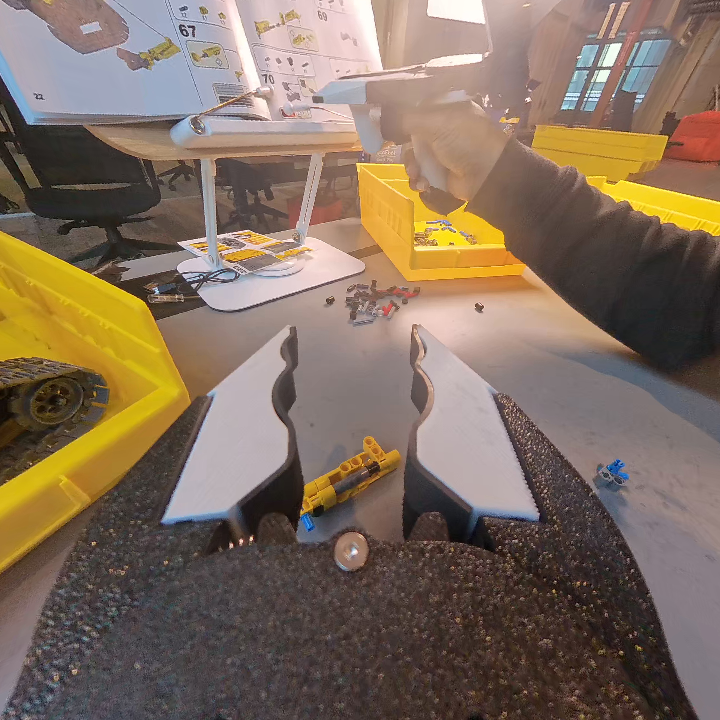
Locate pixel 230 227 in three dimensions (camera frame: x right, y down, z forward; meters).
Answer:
(-0.950, -0.967, 2.209)

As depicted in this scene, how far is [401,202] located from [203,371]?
303 millimetres

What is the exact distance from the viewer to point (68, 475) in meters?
0.14

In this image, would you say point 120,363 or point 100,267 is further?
point 100,267

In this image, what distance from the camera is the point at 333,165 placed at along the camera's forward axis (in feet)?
6.70

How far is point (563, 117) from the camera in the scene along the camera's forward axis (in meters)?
4.37

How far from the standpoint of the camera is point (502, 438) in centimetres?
7.9

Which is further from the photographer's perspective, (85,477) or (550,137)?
(550,137)

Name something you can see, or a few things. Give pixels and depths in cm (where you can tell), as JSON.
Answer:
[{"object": "tracked model", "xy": [50, 393], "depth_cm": 19.3}, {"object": "small yellow brick sub-assembly", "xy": [350, 477], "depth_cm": 18.0}, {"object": "grey table", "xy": [506, 389]}, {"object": "yellow bin", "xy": [97, 448], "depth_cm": 14.8}, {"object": "white stand", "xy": [272, 272], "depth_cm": 40.0}, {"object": "sticker sheet", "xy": [249, 249], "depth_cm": 45.6}]

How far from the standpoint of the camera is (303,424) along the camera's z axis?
0.23 meters

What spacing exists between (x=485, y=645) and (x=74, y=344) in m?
0.30

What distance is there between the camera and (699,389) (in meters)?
0.28

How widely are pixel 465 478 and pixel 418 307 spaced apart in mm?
318

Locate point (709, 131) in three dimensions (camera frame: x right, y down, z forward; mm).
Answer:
(2503, -1633, 2162)

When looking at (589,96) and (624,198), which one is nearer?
(624,198)

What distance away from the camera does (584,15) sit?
13.459ft

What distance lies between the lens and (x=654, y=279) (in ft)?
0.90

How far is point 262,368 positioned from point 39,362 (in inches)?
7.62
